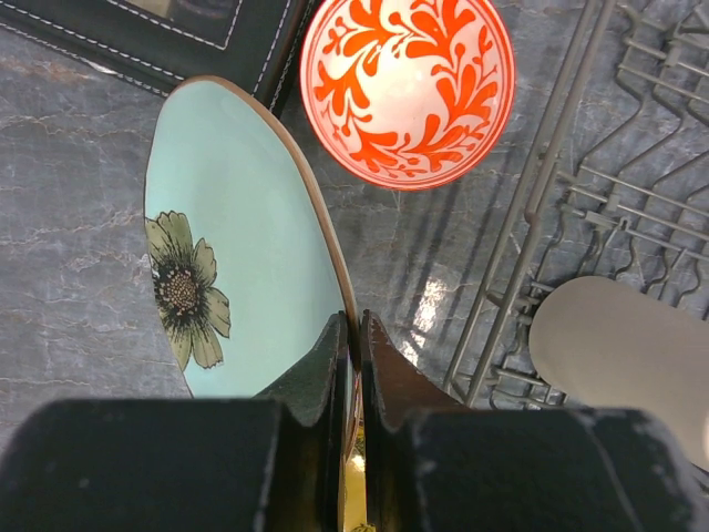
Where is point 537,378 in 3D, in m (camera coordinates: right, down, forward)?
(0.133, 0.084, 0.326)

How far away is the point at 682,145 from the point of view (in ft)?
1.011

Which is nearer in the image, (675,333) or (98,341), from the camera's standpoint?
(675,333)

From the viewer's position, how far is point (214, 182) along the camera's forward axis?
0.622 feet

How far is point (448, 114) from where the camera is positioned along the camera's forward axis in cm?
26.7

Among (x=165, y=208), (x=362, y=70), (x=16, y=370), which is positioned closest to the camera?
(x=165, y=208)

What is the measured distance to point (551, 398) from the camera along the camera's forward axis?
0.328 m

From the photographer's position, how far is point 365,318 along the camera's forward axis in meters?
0.134

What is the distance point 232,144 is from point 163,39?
0.067 metres

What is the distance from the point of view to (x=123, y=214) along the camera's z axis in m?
0.278

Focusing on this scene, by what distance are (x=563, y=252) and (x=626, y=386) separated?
0.110m

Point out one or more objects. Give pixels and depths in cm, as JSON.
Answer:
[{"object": "pale green flowered plate", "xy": [234, 245], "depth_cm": 19.6}]

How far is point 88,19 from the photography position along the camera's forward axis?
19.0cm

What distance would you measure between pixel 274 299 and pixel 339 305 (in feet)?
0.138

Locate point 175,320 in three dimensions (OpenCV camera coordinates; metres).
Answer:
(-0.102, 0.029, 0.238)

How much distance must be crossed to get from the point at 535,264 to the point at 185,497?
31.5cm

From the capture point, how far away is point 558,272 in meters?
0.314

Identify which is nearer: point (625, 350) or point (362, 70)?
point (625, 350)
